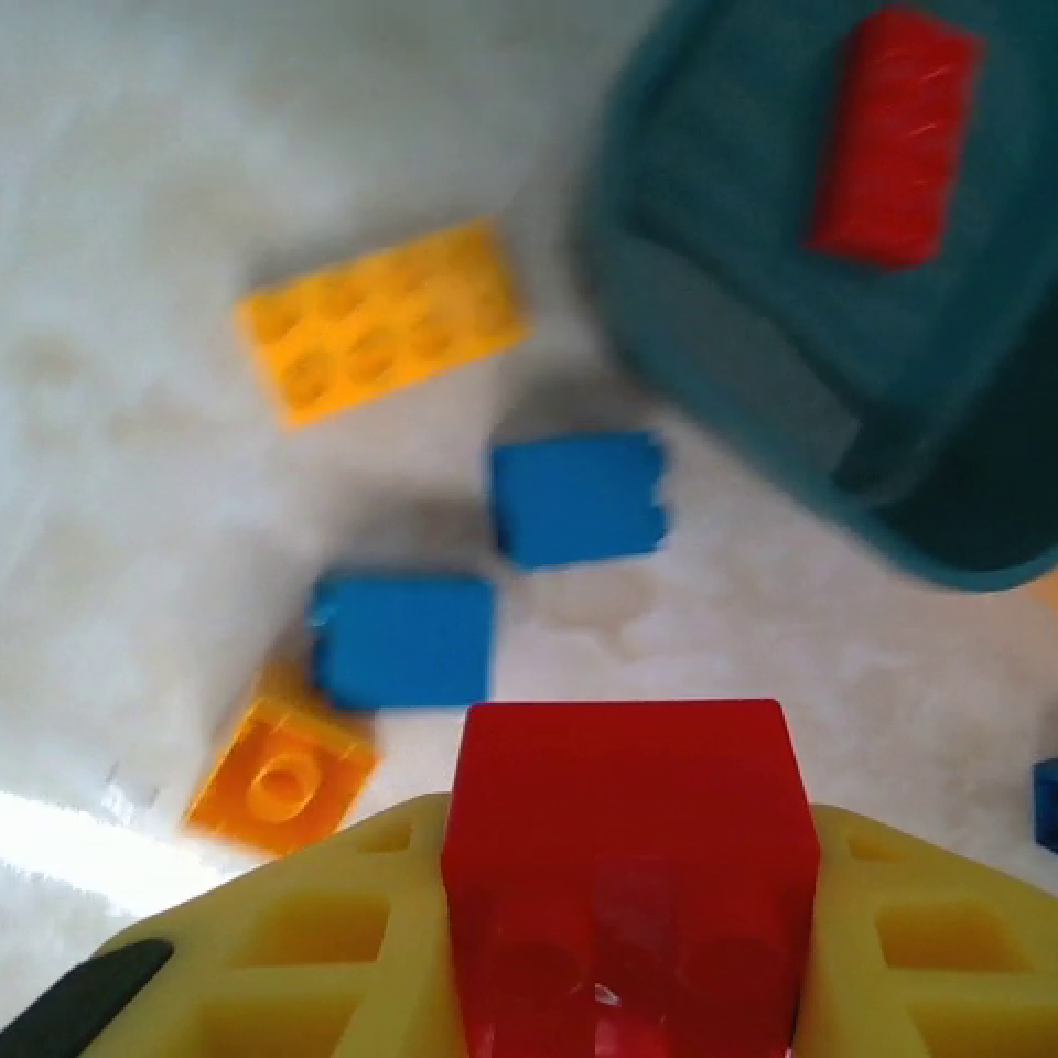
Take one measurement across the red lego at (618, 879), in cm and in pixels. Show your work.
Physical span ≈ 3.0 cm
Edges: (444, 879), (814, 879)
Span in the image = 814 - 444 = 370 px
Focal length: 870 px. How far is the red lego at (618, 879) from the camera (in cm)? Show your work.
Depth = focal length × physical span / span in the image = 870 × 3.0 / 370 = 7.1 cm
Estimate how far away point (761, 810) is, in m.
0.072
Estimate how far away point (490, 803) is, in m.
0.073
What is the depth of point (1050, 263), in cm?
28.4
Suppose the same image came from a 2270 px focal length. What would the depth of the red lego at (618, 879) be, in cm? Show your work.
Depth = focal length × physical span / span in the image = 2270 × 3.0 / 370 = 18.4 cm
